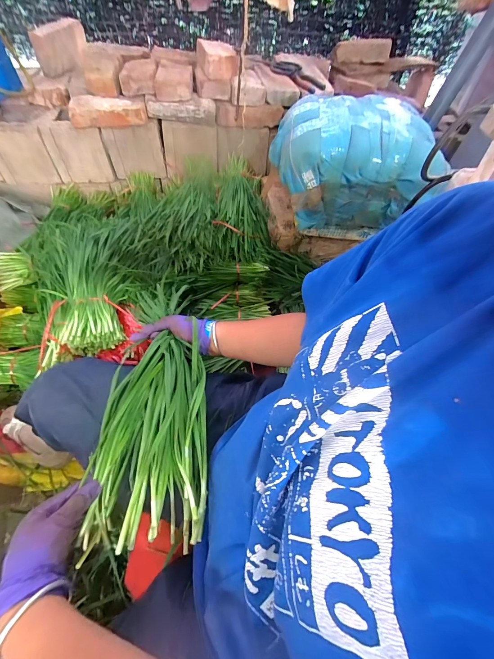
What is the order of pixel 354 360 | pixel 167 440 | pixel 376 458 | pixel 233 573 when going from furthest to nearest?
pixel 167 440 → pixel 233 573 → pixel 354 360 → pixel 376 458

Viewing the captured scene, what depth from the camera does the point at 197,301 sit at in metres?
0.926

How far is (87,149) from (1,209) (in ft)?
1.209

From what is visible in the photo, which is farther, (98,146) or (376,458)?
(98,146)

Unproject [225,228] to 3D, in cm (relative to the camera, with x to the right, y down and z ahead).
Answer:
(-6.7, -31.7, 91.8)

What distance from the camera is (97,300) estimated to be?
64.7cm

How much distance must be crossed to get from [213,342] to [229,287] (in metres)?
0.515

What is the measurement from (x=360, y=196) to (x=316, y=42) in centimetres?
85.6

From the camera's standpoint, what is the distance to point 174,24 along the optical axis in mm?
1102

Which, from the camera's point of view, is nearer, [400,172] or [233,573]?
[233,573]

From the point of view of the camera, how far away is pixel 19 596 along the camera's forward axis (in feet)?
0.863

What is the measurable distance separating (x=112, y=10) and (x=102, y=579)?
1.829 meters

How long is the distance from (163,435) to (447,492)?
0.970 ft

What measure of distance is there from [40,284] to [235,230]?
585mm

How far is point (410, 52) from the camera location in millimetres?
1249

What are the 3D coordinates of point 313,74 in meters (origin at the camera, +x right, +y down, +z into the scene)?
(0.249, -0.948, 1.086)

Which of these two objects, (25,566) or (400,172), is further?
(400,172)

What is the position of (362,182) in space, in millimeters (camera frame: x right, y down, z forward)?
(319, -404, 804)

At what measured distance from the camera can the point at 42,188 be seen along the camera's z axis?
1166 millimetres

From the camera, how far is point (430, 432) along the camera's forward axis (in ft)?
0.549

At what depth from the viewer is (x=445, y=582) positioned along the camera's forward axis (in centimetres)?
12.9

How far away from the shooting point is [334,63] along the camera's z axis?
1.155 meters

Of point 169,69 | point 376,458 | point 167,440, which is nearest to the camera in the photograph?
point 376,458
